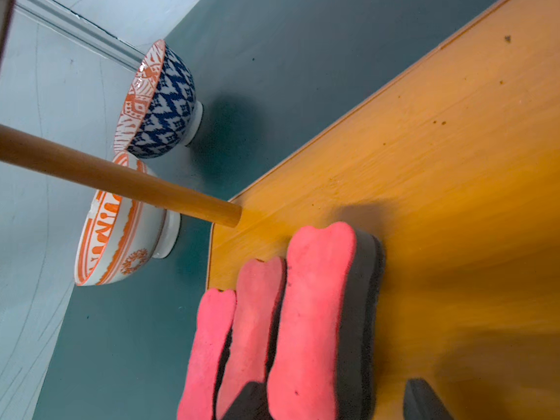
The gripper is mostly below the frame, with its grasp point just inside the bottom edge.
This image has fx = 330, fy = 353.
What distance is the blue-patterned bowl at (x=161, y=116) from the robot's fingertips (inches)? Format: JSON
=> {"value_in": 11.4}
